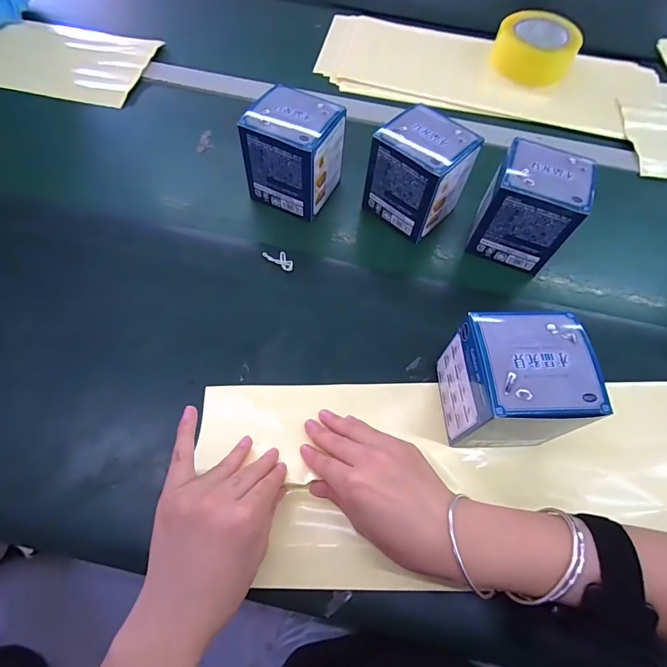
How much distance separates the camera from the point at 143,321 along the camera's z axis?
14.35 inches

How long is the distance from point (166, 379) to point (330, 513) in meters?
0.183

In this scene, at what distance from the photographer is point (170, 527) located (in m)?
0.225

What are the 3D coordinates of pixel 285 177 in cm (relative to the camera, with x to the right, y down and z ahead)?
(-5.0, -16.1, 39.3)

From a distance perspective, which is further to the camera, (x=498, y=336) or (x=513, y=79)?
(x=513, y=79)

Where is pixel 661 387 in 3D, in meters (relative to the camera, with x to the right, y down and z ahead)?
(0.294, 0.048, 0.342)

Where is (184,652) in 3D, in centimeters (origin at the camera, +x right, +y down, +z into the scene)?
(-8.1, 17.3, 20.7)

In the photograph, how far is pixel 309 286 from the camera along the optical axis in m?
0.392

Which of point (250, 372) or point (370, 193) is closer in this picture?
point (250, 372)

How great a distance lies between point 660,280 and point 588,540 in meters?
0.435

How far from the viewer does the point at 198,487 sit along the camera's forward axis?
0.240m

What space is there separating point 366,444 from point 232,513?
10.1 centimetres

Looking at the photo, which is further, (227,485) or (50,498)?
(50,498)

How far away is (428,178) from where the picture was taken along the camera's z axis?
14.06 inches

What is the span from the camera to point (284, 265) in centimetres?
39.5

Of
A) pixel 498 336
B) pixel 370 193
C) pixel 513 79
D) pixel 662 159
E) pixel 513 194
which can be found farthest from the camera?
pixel 513 79

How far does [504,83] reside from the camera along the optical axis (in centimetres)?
61.2

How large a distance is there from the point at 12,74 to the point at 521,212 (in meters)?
0.940

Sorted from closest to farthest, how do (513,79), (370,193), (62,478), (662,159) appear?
1. (62,478)
2. (370,193)
3. (662,159)
4. (513,79)

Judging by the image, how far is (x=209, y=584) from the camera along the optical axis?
218 millimetres

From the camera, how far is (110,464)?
1.003 feet

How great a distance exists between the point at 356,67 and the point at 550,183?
365mm

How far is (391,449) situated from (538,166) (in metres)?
0.299
